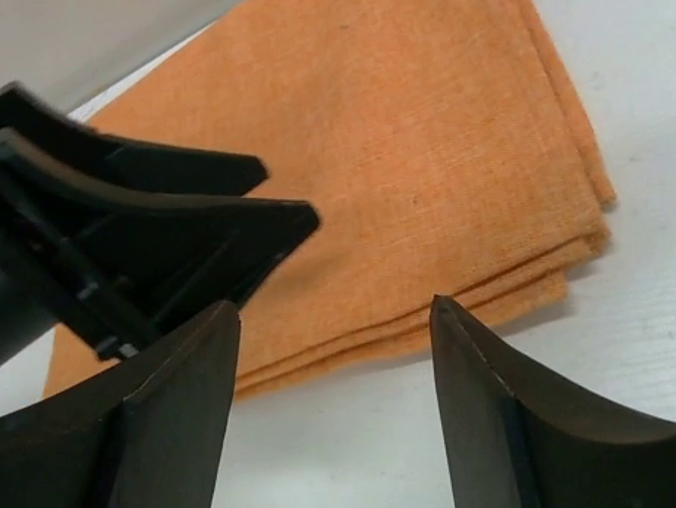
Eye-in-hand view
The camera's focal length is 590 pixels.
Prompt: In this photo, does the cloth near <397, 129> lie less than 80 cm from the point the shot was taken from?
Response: yes

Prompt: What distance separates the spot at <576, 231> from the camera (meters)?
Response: 0.265 m

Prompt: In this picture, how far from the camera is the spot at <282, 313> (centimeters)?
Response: 36.6 cm

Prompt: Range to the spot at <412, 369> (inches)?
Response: 12.6 in

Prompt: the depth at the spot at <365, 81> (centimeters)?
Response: 40.8 cm

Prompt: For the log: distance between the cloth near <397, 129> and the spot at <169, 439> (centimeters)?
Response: 30.9 cm

